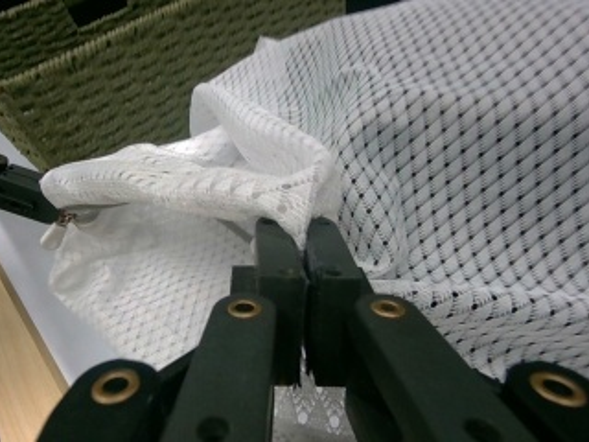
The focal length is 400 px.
- Distance between the spot at pixel <37, 87> and the spot at pixel <50, 139> please
Use metres.
- 0.040 metres
- how far away is the spot at pixel <30, 74> from the camera in this shot
Use metres.
- 0.265 metres
- How far is the spot at pixel <37, 87> from me, looking through this camera in metres?
- 0.272 metres
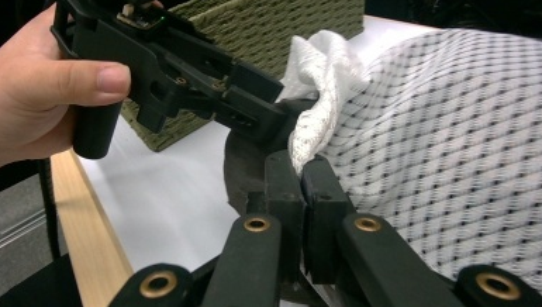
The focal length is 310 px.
- Distance between the spot at pixel <301, 31> and the spot at pixel <158, 226> please
Use metres.
- 0.306 metres
- how far away is the spot at pixel <363, 218> from the camera in this shot
Use metres.
- 0.073 metres
- How far is the spot at pixel <301, 31> from me, looking through this camera in metres?
- 0.416 metres
